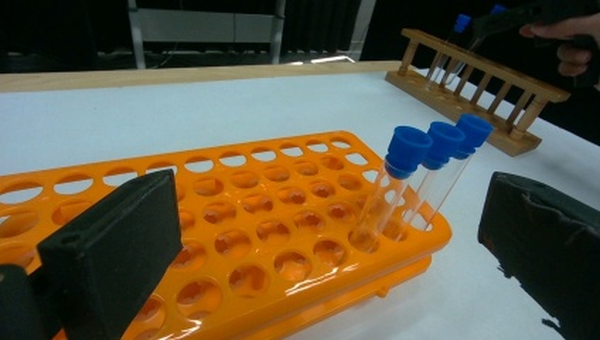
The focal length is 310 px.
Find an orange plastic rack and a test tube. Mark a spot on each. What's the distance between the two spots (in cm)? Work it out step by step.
Orange plastic rack: pixel (268, 272), depth ~ 14.5 cm
Test tube: pixel (411, 142), depth ~ 13.2 cm
Offset across the image ~ 8.7 cm
Depth offset = 14.5 - 13.2 = 1.3 cm
Straight-line distance = sqrt(offset across the image**2 + depth offset**2) = sqrt(8.7**2 + 1.3**2) = 8.8 cm
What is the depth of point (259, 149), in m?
0.23
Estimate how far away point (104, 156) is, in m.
0.26
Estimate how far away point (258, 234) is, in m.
0.17
